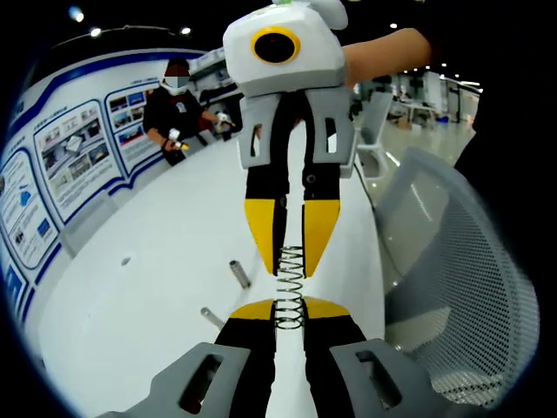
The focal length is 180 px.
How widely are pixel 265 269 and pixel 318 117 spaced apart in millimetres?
253

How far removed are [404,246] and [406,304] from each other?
10.1 cm

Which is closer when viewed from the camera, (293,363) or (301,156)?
(293,363)

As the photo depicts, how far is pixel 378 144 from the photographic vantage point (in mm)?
901

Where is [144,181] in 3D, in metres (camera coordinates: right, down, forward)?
(-1.778, -0.410, 1.864)

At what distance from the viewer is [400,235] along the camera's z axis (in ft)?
0.929

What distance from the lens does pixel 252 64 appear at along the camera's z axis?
0.088 meters

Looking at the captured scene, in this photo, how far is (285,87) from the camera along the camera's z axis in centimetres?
10.9

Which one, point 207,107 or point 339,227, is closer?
point 339,227

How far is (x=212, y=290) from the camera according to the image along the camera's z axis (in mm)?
276

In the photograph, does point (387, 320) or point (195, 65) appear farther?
point (195, 65)

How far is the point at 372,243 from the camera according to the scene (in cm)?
29.8

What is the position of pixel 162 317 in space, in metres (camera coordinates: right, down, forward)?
(-0.211, 0.181, 0.233)

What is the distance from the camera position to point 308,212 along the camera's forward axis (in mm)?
103

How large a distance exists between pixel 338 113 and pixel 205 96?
2.729 metres

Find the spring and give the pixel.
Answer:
(290,283)

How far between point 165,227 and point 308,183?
51.5 cm

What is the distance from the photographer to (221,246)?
14.31 inches
